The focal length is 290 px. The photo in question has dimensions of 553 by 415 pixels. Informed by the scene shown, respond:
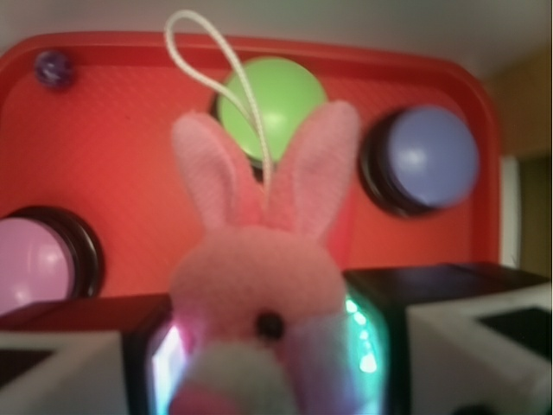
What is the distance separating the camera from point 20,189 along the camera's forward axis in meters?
0.19

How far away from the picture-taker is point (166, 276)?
0.20 meters

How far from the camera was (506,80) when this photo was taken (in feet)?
0.70

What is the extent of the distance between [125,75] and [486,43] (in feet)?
0.89

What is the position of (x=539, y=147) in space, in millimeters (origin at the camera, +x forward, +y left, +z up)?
(192, -208, 48)

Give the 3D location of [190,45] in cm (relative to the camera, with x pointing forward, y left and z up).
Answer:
(19.5, 5.1, 11.7)

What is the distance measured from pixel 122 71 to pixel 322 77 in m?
0.15

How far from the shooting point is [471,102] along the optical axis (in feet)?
0.75

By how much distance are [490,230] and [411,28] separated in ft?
0.56

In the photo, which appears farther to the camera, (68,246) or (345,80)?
(345,80)

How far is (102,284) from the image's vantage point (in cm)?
19.8

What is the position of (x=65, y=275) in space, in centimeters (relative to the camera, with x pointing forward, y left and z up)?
(16.8, 12.1, -3.9)

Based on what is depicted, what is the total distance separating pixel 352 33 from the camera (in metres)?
0.20

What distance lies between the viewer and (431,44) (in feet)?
0.68

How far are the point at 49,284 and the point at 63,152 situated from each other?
0.307 feet

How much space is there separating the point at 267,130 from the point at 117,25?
5.17 inches

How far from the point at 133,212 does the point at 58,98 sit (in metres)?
0.10

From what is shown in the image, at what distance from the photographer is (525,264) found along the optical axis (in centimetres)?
23.9

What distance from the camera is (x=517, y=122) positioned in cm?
20.9
